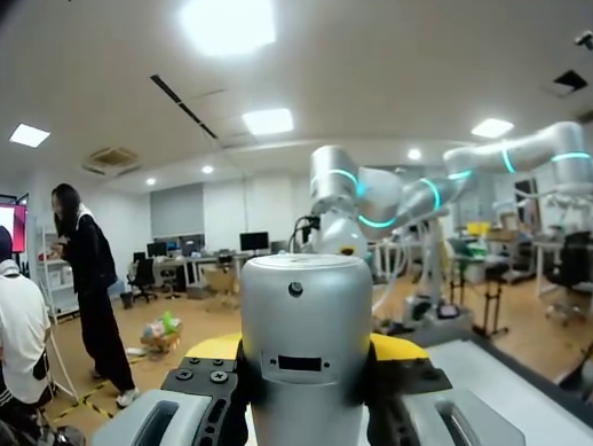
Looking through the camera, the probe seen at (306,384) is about 0.07 metres away.
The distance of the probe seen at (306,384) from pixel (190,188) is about 5.68 metres.
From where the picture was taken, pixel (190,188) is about 5.13 metres away.
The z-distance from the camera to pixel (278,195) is 4.99 metres.
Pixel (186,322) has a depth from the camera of 2.94 metres.
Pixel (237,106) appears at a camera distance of 2.60 metres.
